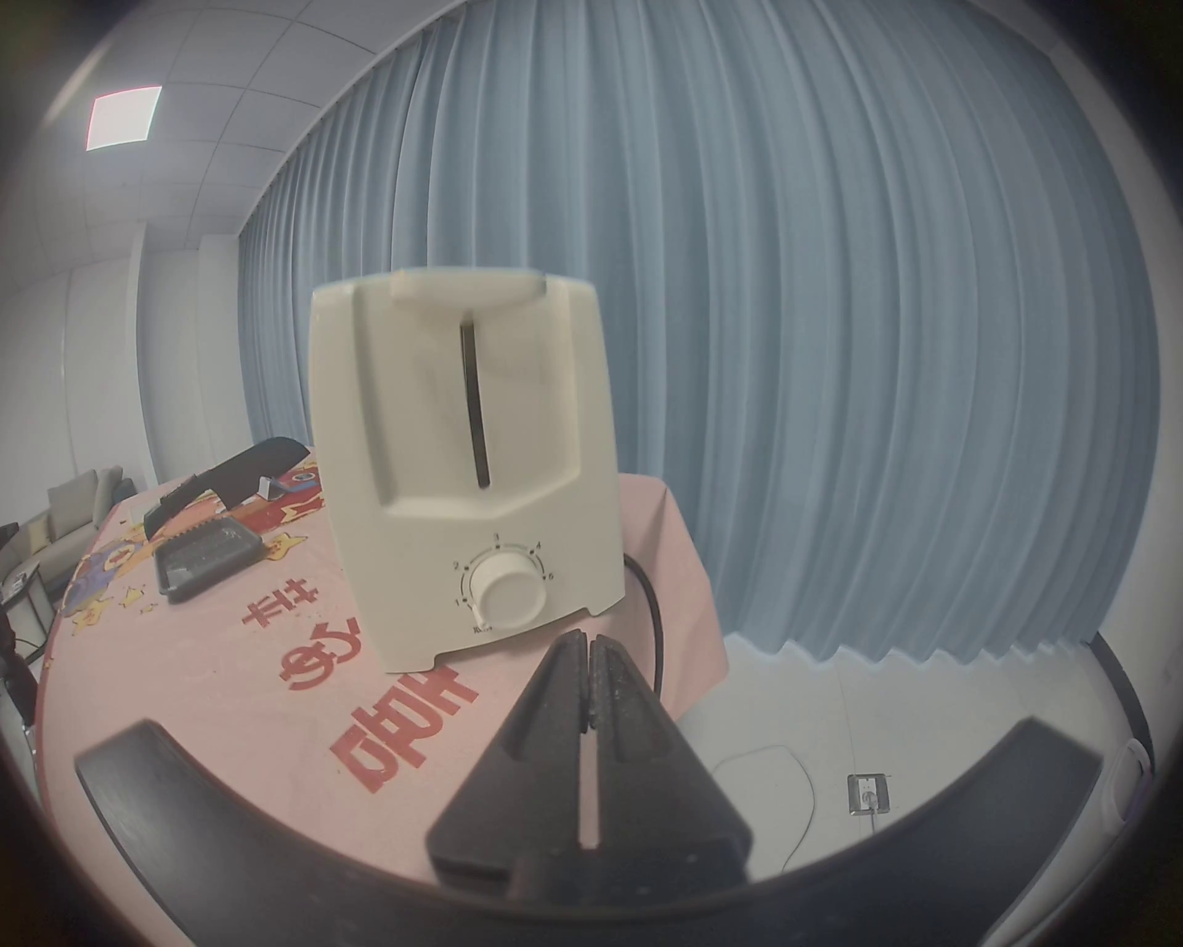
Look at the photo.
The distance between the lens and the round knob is 11.7 cm.
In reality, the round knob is 3.1 cm wide.
